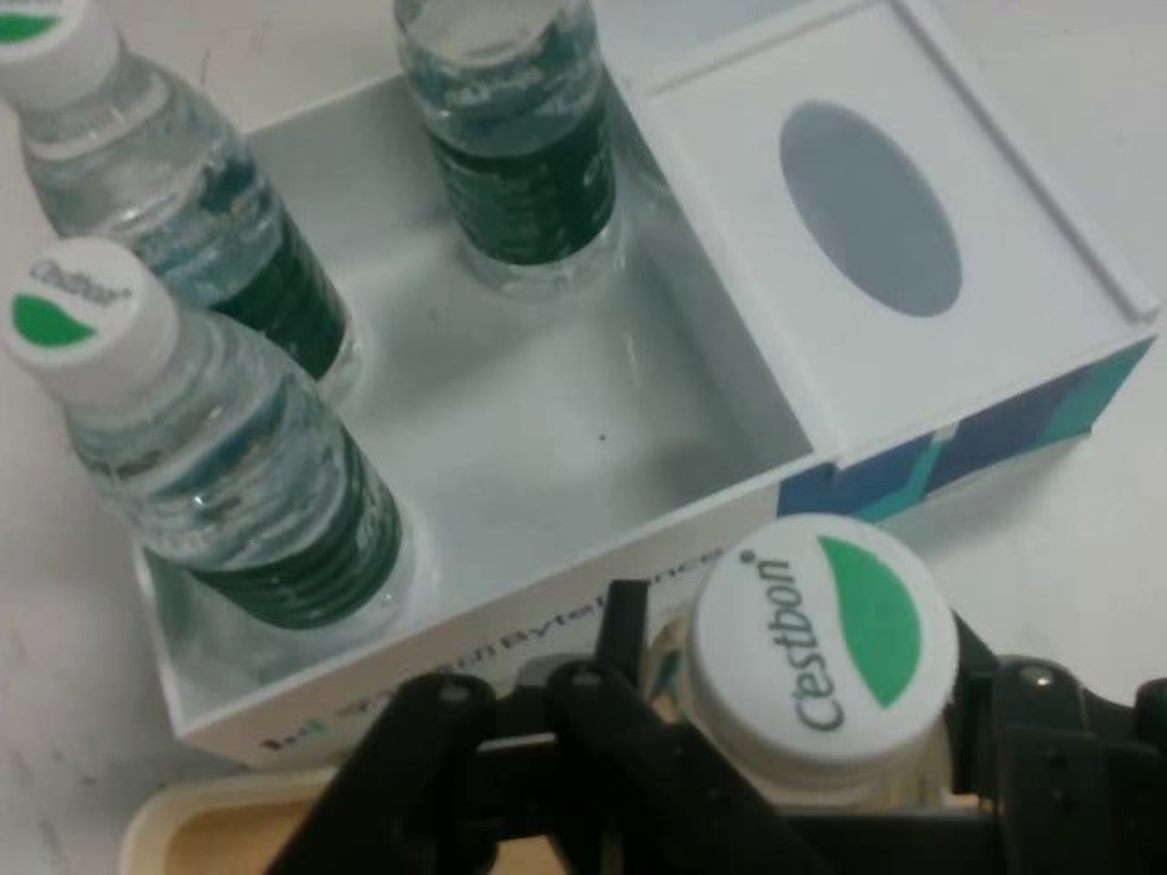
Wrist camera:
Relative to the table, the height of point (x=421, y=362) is 0.0 centimeters.
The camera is 36.8 centimeters above the table.
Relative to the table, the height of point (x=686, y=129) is 7.6 centimeters.
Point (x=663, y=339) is 0.0 centimeters above the table.
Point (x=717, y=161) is 7.6 centimeters above the table.
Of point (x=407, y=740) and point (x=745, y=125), point (x=745, y=125) is lower.
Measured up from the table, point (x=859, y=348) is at 7.5 centimeters.
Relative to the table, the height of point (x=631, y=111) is 7.9 centimeters.
